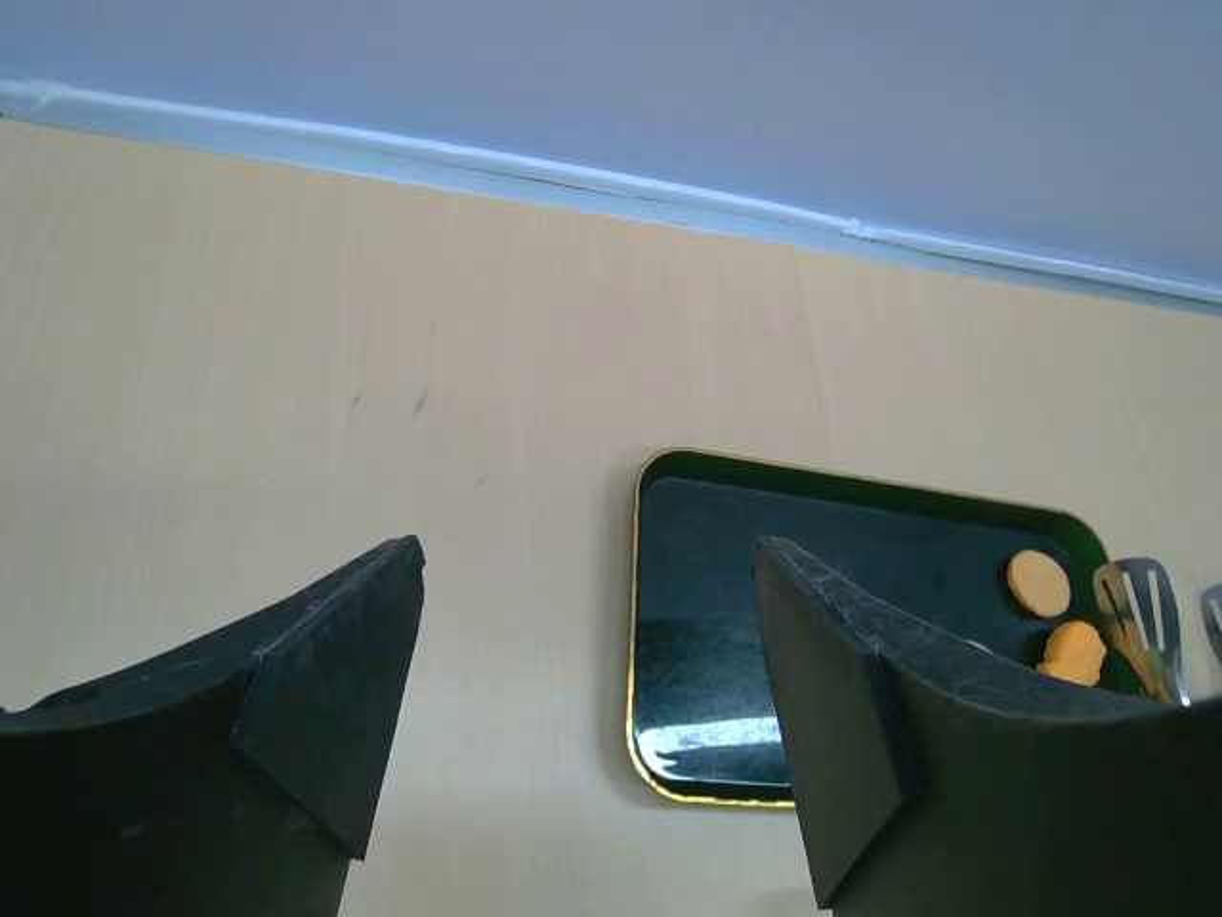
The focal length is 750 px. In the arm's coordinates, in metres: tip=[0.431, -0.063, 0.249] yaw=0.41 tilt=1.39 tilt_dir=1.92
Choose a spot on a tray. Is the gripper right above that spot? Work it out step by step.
Tray: pixel (930, 553)
Going straight down, the gripper lands at: (473, 732)
Gap right in the image ≈ 0.269 m
Gap up in the image ≈ 0.112 m
Image right, in the arm's axes = (cos(yaw), sin(yaw)) = (cos(0.41), sin(0.41)) = (0.917, 0.399)
Image up, in the arm's axes = (-sin(yaw), cos(yaw)) = (-0.399, 0.917)
Move = gap right × image right + gap up × image up = 0.269 × (0.917, 0.399) + 0.112 × (-0.399, 0.917) = (0.202, 0.210) m
New position = tip + move = (0.431, -0.063) + (0.202, 0.210) = (0.633, 0.147) m
Length of the move = √(0.202² + 0.210²) = 0.291 m
Lined up (within 0.02 m)? 0.291 ≥ 0.02, so no
